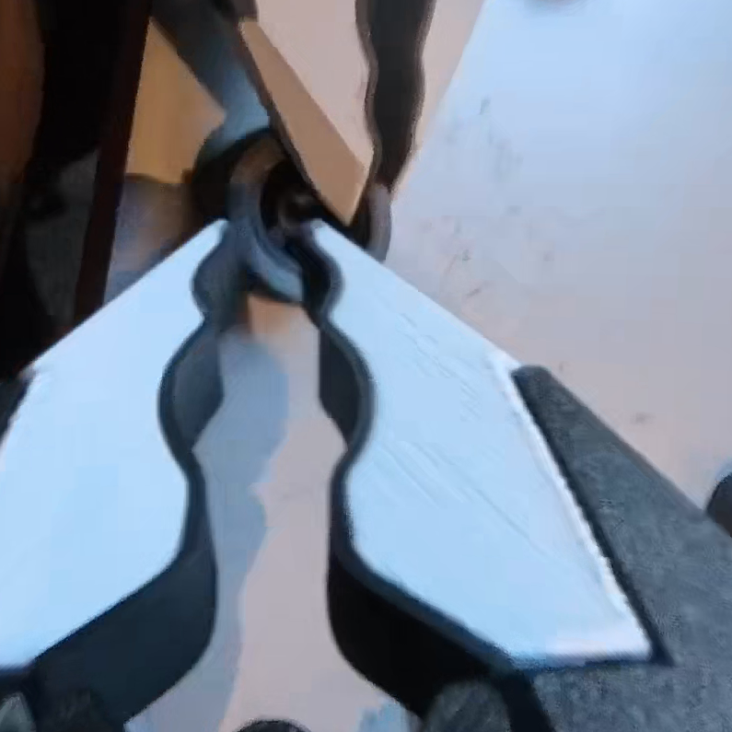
<question>How far is the surface at column 477, row 537 from where the picture was taken?</question>
<answer>approximately 0.078 m</answer>
<question>How far is the surface at column 482, row 66 from where the picture was taken?</question>
<answer>approximately 0.219 m</answer>
<question>How far is the surface at column 522, row 604 from where the picture was taken?</question>
<answer>approximately 0.073 m</answer>
<question>How far is the surface at column 560, row 17 from where the picture was taken?</question>
<answer>approximately 0.233 m</answer>
<question>How far is the surface at column 208, row 562 from where the picture was taken?</question>
<answer>approximately 0.080 m</answer>
